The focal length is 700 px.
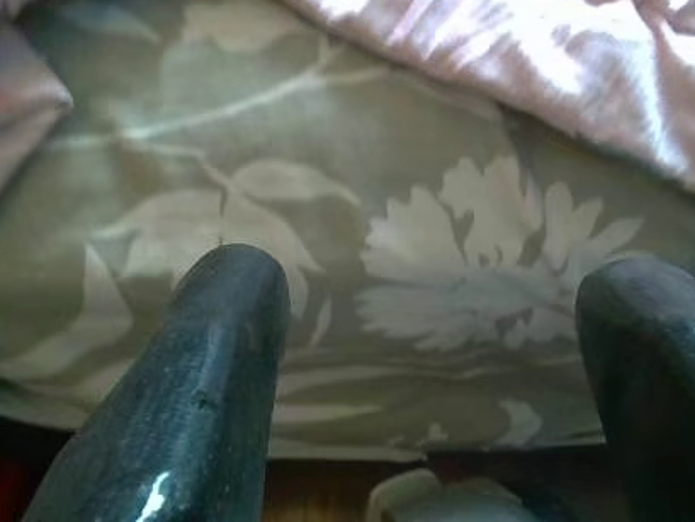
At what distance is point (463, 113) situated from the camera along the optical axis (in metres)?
0.220

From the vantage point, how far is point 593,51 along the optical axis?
20.4 cm

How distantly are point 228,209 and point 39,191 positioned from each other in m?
0.064

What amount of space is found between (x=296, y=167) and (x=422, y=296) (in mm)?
64

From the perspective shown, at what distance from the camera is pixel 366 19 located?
216 millimetres

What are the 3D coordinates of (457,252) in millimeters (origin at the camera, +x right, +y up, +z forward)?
(38, 3, 233)

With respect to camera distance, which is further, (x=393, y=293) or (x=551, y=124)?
(x=393, y=293)

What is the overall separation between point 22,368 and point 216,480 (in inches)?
9.95

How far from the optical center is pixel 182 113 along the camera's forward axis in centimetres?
23.1

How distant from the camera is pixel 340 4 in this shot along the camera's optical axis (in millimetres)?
218

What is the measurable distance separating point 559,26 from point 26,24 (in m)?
0.175

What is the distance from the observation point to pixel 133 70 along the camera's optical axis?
23.2 cm

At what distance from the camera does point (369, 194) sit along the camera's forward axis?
0.229 m

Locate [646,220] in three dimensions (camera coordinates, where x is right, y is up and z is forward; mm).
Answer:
(100, 14, 222)

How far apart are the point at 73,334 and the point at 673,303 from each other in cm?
23.5

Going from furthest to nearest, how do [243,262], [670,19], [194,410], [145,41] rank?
[145,41]
[670,19]
[243,262]
[194,410]

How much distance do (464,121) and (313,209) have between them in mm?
58

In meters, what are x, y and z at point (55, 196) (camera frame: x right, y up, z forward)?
(-0.099, 0.022, 0.236)

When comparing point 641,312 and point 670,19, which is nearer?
point 641,312

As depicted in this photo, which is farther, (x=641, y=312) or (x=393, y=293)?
(x=393, y=293)

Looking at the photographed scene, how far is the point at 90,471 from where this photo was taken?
0.059 metres

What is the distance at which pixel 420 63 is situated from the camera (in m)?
0.214

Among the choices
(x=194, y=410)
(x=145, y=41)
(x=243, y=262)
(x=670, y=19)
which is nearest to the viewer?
(x=194, y=410)
